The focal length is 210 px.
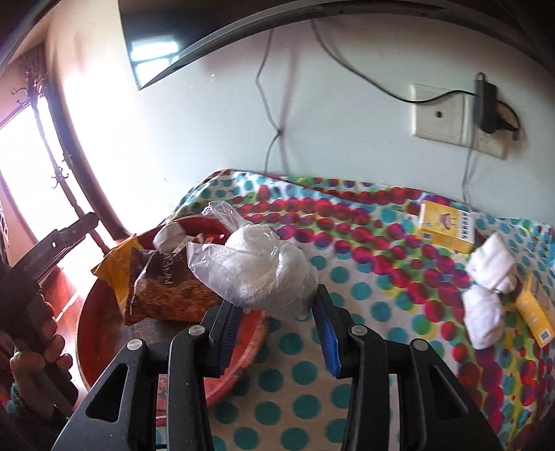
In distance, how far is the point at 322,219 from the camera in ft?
1.086

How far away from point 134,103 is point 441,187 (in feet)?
2.836

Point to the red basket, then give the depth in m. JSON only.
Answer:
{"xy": [239, 361], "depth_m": 0.151}

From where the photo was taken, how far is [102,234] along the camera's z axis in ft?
5.218

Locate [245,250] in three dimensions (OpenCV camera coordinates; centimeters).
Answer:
(-1.6, 0.7, 10.7)

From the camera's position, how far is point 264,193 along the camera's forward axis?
40.2 cm

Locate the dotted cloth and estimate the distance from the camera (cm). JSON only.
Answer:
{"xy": [364, 288], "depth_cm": 22.4}

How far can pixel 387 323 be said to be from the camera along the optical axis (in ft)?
0.607

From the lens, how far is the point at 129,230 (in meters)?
1.479

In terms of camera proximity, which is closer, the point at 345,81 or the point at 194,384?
the point at 194,384

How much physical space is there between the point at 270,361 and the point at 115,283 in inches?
10.84

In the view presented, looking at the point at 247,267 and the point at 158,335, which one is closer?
the point at 247,267

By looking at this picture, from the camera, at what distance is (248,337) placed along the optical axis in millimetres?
206

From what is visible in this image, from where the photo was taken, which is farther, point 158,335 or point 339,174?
point 339,174

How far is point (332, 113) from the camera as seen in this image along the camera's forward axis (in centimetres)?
30.1

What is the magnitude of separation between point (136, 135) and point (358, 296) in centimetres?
83.9

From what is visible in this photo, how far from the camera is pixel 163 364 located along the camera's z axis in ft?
0.202

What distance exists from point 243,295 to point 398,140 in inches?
12.94

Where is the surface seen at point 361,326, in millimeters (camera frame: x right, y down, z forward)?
(34, 37, 76)
